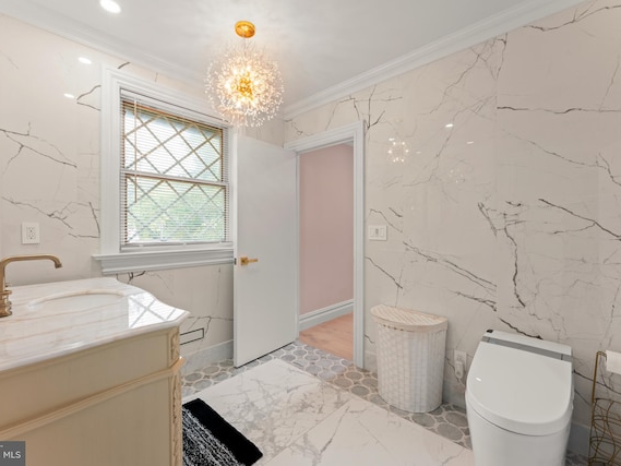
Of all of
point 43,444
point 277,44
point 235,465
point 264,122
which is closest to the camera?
point 43,444

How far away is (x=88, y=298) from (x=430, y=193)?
7.02 feet

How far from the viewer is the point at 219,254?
2416 mm

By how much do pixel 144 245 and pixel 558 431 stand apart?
2.41 metres

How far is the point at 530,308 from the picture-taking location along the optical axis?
1656mm

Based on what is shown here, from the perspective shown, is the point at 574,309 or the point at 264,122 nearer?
the point at 574,309

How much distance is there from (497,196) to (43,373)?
2187 millimetres

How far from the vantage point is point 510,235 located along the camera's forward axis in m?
1.71

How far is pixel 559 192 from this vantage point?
5.15 feet

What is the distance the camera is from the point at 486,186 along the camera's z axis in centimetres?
178

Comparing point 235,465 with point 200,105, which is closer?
point 235,465

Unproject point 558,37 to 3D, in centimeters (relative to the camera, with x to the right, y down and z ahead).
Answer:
(133, -105, 157)

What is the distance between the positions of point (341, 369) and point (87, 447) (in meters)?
1.88

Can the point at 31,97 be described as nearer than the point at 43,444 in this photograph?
No

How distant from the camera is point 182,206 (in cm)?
226

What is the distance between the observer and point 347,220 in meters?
4.03

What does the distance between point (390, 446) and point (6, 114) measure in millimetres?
2764

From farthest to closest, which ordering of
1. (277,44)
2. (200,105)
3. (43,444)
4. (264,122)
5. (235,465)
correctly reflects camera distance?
1. (264,122)
2. (200,105)
3. (277,44)
4. (235,465)
5. (43,444)

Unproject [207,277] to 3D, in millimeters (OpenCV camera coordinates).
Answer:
(-878, 380, 2337)

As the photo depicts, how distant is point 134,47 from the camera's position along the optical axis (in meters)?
1.86

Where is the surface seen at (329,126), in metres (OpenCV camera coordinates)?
(0.16, -0.97, 2.55)

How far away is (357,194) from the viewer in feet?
7.72

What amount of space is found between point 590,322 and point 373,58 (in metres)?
2.07
